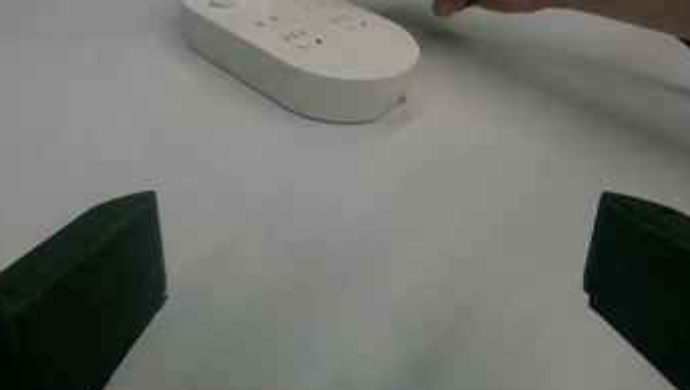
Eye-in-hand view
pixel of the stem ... No stem visible.
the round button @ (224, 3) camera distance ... 27.5 cm.
